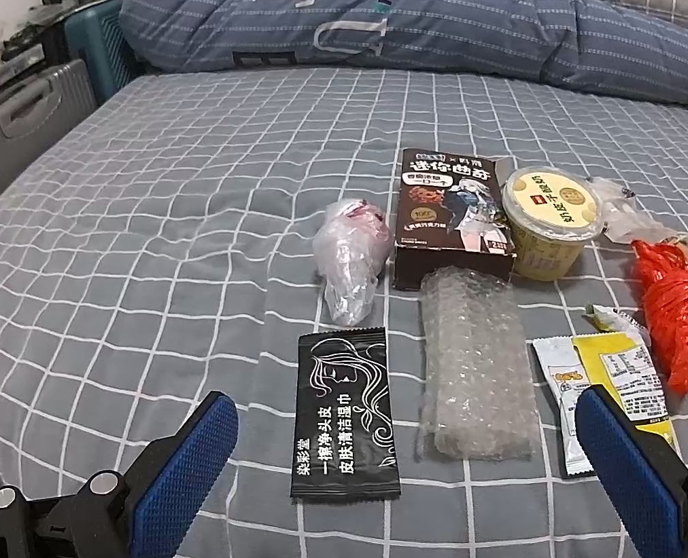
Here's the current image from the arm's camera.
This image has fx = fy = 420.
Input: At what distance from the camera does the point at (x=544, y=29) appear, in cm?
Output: 65.0 cm, roughly.
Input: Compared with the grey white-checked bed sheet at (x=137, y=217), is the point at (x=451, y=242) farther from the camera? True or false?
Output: False.
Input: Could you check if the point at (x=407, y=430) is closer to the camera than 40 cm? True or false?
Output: True.
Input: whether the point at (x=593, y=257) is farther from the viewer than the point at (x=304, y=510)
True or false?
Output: True.
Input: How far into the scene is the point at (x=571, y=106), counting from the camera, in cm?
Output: Roughly 66.5 cm from the viewpoint.
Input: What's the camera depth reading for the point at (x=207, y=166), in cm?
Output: About 51.3 cm.
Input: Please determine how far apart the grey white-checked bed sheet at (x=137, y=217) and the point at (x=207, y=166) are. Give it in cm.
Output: Approximately 12.2 cm.
